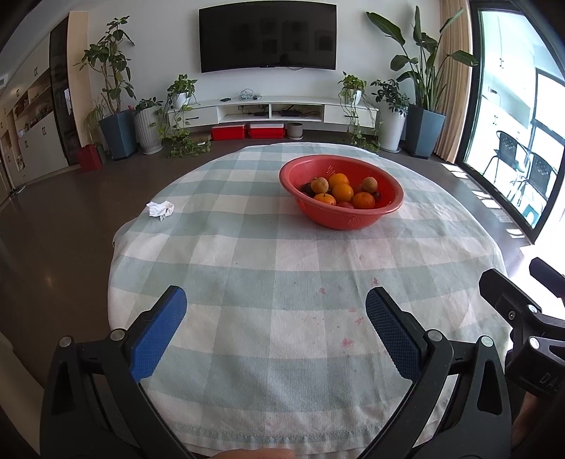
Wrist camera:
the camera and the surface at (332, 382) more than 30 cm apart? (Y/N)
N

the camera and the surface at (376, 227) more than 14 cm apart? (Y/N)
Y

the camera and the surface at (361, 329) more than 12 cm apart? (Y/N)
Y

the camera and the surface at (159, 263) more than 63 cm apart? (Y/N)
N

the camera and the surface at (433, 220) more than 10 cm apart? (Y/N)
Y

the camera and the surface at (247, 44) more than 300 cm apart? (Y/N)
N

